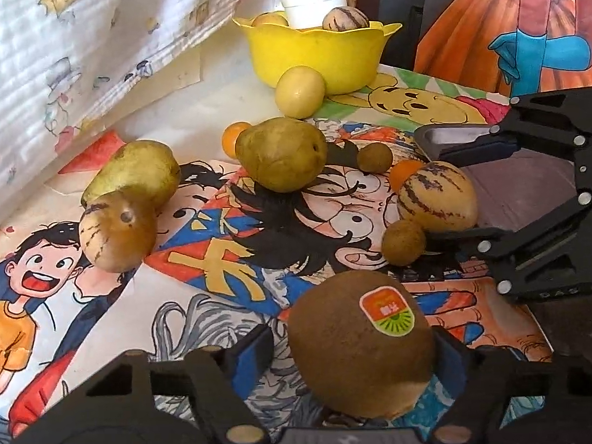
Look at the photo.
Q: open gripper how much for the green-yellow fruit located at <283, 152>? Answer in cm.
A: 6.1 centimetres
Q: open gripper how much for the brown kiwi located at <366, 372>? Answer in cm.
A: 5.1 centimetres
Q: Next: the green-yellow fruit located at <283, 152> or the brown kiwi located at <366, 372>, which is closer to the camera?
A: The brown kiwi
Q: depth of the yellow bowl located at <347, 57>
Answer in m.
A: 0.368 metres
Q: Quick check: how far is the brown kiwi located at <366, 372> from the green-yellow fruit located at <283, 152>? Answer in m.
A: 0.162 metres
